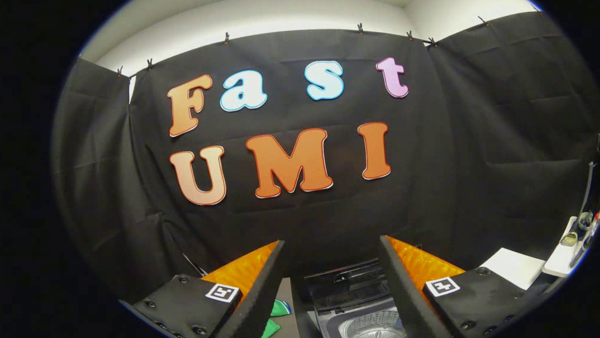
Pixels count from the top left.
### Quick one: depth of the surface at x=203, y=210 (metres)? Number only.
0.962

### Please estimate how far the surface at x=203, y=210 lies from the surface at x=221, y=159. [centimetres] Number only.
34.8

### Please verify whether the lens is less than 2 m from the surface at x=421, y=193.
yes

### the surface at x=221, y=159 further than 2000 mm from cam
no

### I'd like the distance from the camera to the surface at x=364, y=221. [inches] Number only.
39.3

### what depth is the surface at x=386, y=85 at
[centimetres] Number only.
94.1

